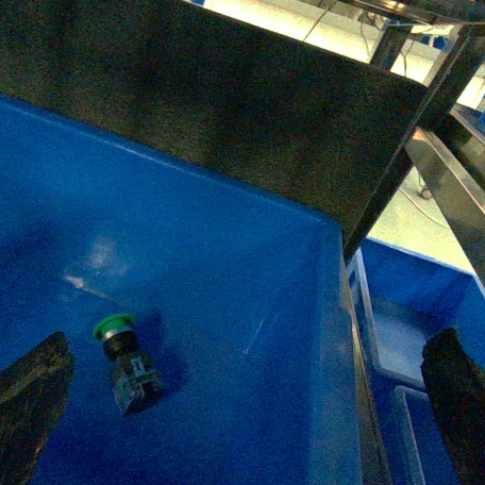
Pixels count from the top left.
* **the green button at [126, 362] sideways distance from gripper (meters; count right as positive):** -0.08
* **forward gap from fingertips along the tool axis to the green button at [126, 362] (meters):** 0.18
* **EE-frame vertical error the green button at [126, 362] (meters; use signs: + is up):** -0.19
